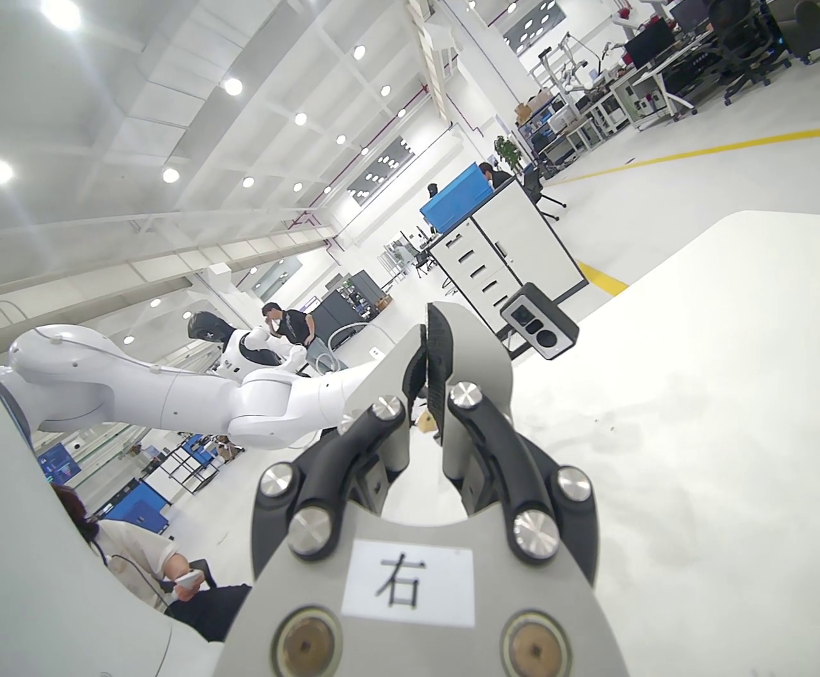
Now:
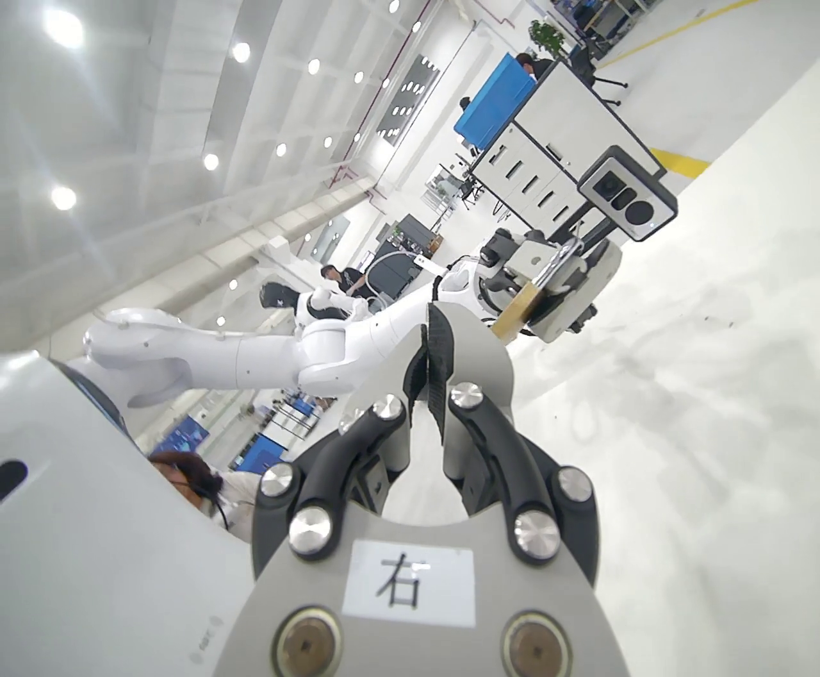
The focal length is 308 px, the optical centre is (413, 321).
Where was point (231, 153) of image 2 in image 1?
[195, 172]
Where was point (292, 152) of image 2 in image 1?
[259, 187]
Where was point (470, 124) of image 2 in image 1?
[434, 210]
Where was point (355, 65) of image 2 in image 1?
[339, 128]
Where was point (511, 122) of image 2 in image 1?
[469, 217]
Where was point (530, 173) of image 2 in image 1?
[479, 262]
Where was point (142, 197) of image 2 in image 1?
[85, 191]
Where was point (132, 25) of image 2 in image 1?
[131, 29]
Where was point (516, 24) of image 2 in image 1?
[485, 134]
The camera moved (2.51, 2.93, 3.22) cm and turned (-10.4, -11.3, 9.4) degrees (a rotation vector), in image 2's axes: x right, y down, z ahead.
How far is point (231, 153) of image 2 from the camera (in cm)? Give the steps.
In image 1: (195, 172)
Lens distortion: too large to triangulate
Depth by eye ≈ 370.0 cm
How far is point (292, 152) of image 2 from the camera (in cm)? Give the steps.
In image 1: (259, 187)
Lens distortion: small
Without the rotation = (259, 187) rotated by (10.4, 11.3, -9.4) degrees = (295, 153)
Parallax in x = 295 - 292 = 3 px, too small to triangulate
Depth by eye ≈ 464.9 cm
